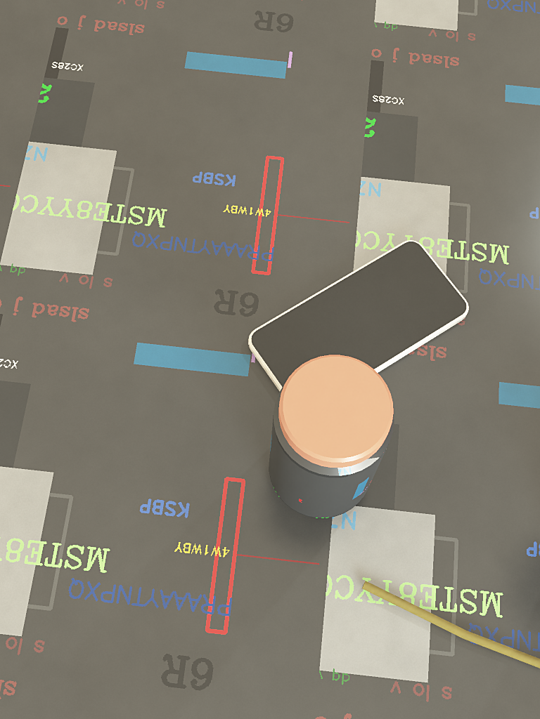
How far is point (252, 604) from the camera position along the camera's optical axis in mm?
675

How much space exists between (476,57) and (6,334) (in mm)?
460

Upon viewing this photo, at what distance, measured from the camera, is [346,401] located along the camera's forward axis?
586mm

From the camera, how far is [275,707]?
0.650m

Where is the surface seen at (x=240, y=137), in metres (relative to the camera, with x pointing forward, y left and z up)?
(0.816, 0.025, 0.183)

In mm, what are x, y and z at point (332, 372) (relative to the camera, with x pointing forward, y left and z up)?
(593, -37, -8)

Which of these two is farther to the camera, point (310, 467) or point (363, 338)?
point (363, 338)

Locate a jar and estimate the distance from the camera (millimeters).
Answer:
(329, 434), 578 millimeters

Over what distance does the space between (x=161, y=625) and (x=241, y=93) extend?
43.8cm

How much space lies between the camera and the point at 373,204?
0.796 m

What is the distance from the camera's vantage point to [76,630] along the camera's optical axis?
2.183ft

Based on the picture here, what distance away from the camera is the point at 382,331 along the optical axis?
0.745 metres

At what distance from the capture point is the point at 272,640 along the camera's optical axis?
666 millimetres

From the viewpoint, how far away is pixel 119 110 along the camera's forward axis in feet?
2.701

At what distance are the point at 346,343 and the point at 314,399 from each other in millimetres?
161

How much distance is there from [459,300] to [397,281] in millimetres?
49

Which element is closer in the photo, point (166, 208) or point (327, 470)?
point (327, 470)

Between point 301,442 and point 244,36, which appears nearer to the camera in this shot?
point 301,442
